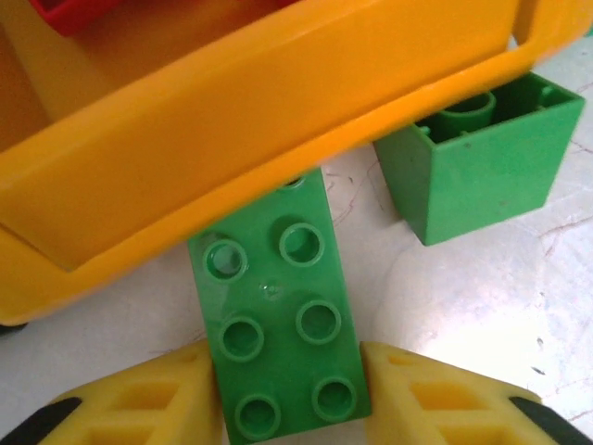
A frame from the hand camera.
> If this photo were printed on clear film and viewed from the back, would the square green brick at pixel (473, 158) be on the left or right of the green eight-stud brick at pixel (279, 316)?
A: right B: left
B
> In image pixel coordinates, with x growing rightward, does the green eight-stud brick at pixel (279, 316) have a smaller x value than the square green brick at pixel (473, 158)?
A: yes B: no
A
